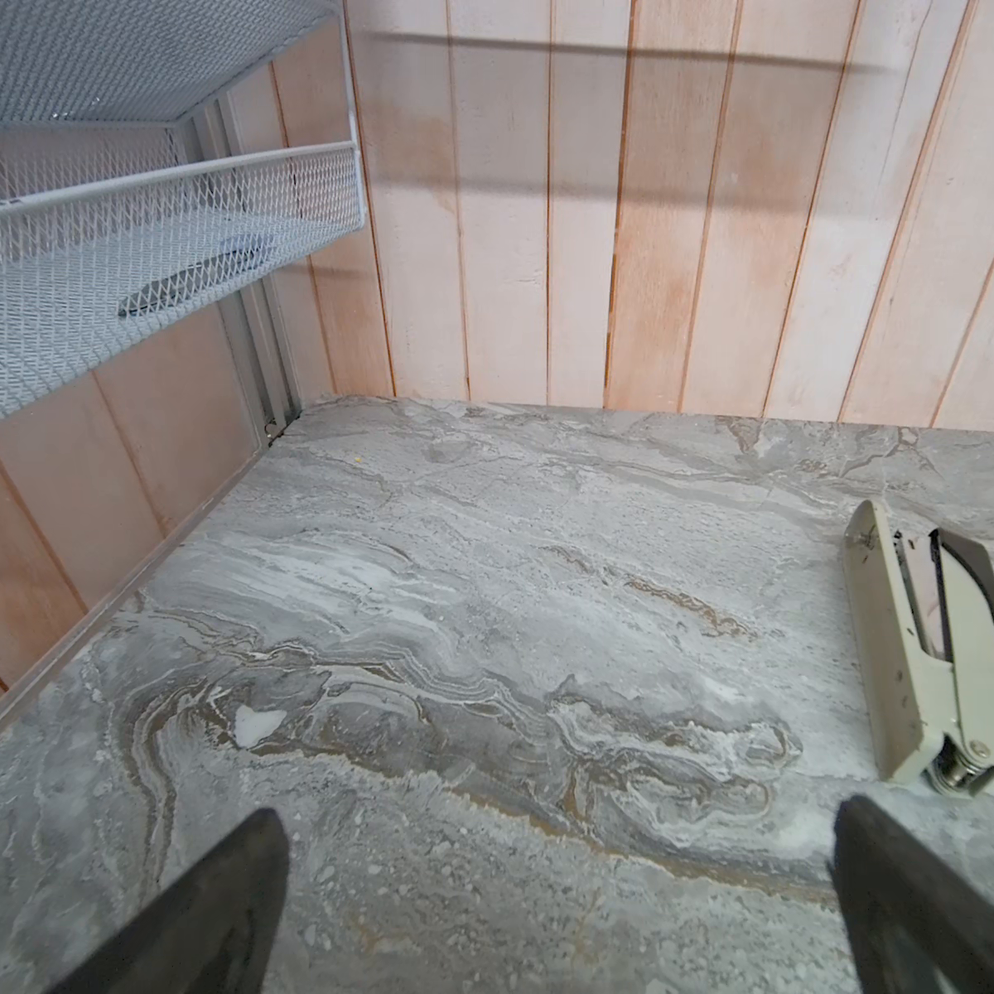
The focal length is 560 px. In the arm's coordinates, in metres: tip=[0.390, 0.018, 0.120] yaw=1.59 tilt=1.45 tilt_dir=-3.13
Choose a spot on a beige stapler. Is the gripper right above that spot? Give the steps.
Beige stapler: pixel (920, 581)
Going straight down, the gripper lands: below the picture
Offset right in the picture ≈ 0.184 m
Offset up in the picture ≈ 0.158 m
Picture right, in the arm's axes = (cos(yaw), sin(yaw)) = (cos(1.59), sin(1.59)) = (-0.019, 1.000)
Picture up, in the arm's axes = (-sin(yaw), cos(yaw)) = (-1.000, -0.019)
Move = offset right * picture right + offset up * picture up = 0.184 * (-0.019, 1.000) + 0.158 * (-1.000, -0.019) = (-0.161, 0.181) m
Target = tip + move = (0.390, 0.018) + (-0.161, 0.181) = (0.229, 0.199) m
Distance to move = sqrt((-0.161)^2 + 0.181^2) = 0.242 m
Lined up (within 0.02 m)? 0.242 >= 0.02, so no
